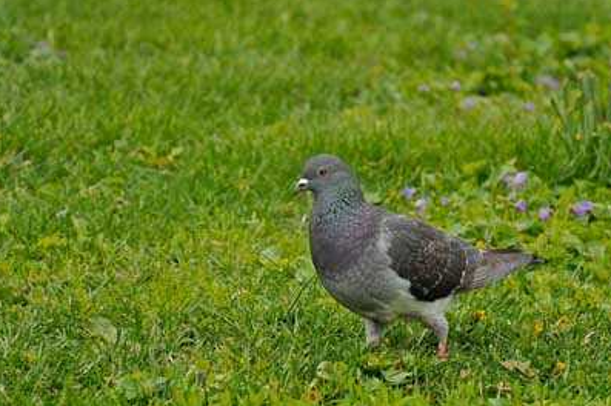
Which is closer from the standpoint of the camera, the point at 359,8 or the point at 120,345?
the point at 120,345

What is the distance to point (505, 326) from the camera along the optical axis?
34.8 ft

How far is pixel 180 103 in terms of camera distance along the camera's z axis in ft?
50.7

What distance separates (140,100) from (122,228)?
3.39 meters

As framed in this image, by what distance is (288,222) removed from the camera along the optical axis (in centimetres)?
1293

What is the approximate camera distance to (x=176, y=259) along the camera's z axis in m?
11.7

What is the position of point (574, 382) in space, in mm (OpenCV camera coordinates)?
(1097, 730, 9511)

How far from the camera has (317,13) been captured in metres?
19.4

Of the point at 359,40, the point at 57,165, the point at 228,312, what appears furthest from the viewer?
the point at 359,40

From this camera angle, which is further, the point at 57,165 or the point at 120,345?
the point at 57,165

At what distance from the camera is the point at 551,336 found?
34.1 feet

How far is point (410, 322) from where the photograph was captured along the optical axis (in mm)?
10940

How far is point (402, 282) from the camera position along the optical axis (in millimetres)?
9546

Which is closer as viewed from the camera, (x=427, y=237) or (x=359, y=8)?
(x=427, y=237)

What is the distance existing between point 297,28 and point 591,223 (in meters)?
6.45

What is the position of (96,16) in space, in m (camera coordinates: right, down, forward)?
(-1.63, -1.46, 18.29)

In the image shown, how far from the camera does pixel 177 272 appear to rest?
442 inches

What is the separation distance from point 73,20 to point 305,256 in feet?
21.0

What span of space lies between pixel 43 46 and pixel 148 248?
5.24 metres

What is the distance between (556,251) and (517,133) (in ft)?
7.91

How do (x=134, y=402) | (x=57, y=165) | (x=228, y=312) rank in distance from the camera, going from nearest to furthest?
(x=134, y=402) < (x=228, y=312) < (x=57, y=165)

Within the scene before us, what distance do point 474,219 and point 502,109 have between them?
331 cm

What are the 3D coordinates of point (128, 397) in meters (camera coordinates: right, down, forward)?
(-0.66, 0.73, 8.79)
